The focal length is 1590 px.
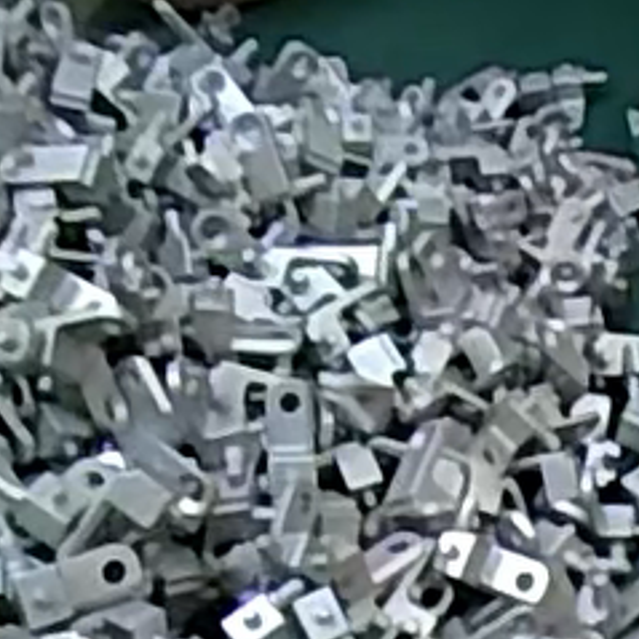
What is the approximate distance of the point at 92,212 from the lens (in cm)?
35.9

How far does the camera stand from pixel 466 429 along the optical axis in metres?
0.361

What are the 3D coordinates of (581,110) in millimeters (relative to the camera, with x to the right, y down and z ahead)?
(84, -67, 508)

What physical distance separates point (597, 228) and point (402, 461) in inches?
5.37

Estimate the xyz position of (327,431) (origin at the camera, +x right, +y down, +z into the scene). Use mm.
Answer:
(2, 24, 336)

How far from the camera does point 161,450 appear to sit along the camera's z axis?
1.024 feet

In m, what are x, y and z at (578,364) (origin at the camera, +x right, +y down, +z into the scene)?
(0.065, 0.011, 0.395)

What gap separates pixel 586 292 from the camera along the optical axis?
0.424 m

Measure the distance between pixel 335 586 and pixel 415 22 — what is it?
0.334 meters

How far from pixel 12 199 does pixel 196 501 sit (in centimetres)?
9.0

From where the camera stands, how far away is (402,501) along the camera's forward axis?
1.076 feet

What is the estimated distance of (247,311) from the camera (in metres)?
0.355

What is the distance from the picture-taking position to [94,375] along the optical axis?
33.5 cm

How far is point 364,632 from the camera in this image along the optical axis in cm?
31.0

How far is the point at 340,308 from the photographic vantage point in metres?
0.355

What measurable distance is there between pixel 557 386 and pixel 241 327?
0.086 meters

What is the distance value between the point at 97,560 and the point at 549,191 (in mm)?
209
